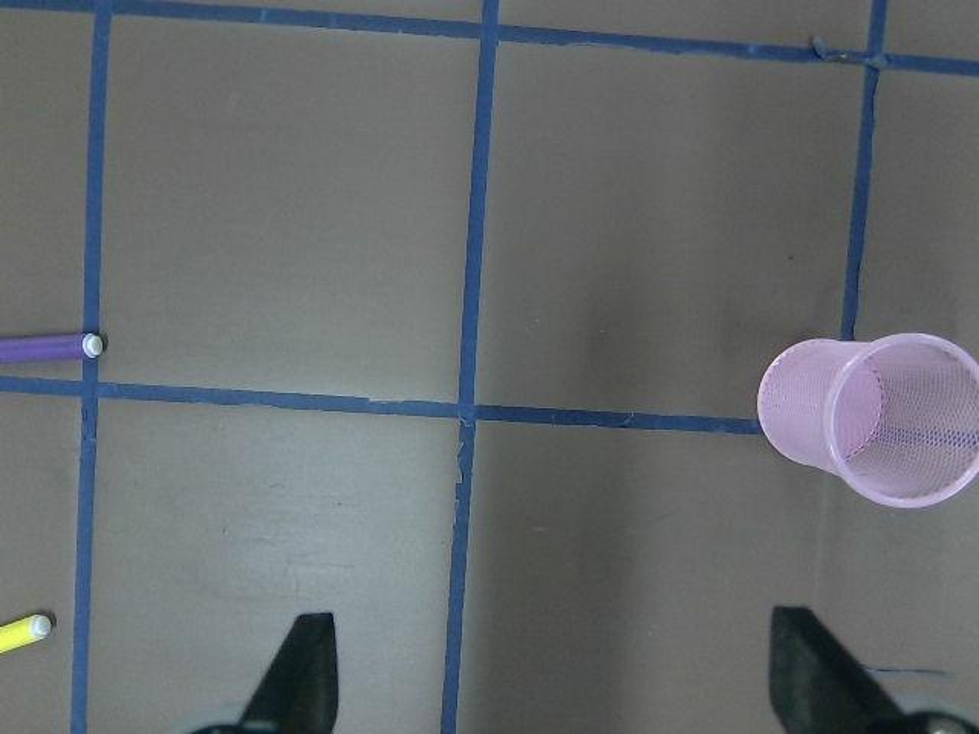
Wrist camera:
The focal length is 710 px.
Given the gripper's current pointing direction, how far ahead of the fingertips is the cup near <872, 421> (centimetres)?

30.4cm

Estimate how far the cup near <872, 421> sits to the left or right of the gripper tips. Report lengths in centimetres.

23.2cm to the right

